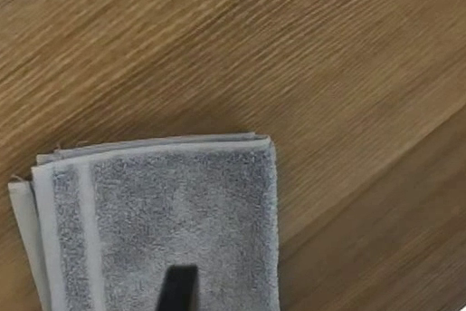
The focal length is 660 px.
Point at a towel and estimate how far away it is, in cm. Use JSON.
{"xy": [177, 222], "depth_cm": 46.1}
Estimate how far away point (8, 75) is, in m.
0.419
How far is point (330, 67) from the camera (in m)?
0.478
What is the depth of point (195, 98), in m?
0.457
